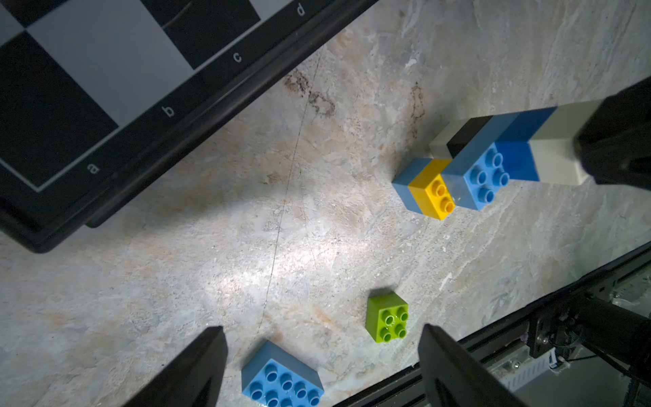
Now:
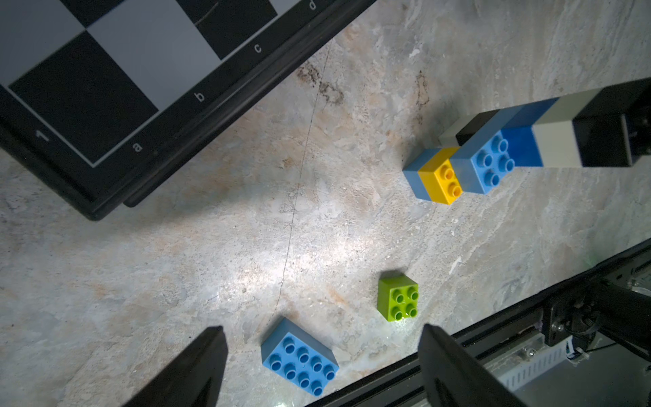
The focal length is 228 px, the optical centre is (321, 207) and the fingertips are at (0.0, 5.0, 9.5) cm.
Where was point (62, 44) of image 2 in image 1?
out of view
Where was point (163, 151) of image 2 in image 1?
[124, 173]
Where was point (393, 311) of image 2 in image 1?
[381, 332]
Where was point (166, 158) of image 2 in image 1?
[129, 180]
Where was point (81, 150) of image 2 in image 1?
[22, 172]
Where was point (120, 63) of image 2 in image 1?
[70, 71]
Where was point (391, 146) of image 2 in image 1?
[384, 161]
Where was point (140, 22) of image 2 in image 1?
[95, 23]
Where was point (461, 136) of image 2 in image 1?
[453, 146]
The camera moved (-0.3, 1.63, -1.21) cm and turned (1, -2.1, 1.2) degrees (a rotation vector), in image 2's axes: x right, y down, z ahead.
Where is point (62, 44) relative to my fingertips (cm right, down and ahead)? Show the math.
In image 1: out of view, so can't triangulate
Depth ≈ 10.0 cm
Right of the camera ≈ -11.4 cm
Down from the camera ≈ -6.7 cm
From the fingertips = (right, down, depth) − fingertips = (-11.4, -6.7, 10.0) − (0.0, 5.0, 9.5) = (-11.4, -11.7, 0.5) cm
Between the fingers? no
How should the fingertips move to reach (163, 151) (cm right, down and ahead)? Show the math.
In image 1: (124, 173)
Lens distortion: small
Without the rotation = (124, 173) rotated by (-1, 2.1, -1.2) degrees = (138, 182)
Parallax in y = 182 − 151 = 31 px
Pixels from centre = 182 − 207 = -25 px
Depth = (focal length × move down − pixels from centre × move ahead) ÷ parallax = (228 × 1.63 − (-25) × (-1.21)) ÷ 31 = (371.64 − 30.25) ÷ 31 = 341.39 ÷ 31 = 11.0 cm
Right of the camera ≈ -7.6 cm
Down from the camera ≈ -2.5 cm
From the fingertips = (right, down, depth) − fingertips = (-7.6, -2.5, 11.0) − (0.0, 5.0, 9.5) = (-7.6, -7.5, 1.5) cm
Between the fingers? no
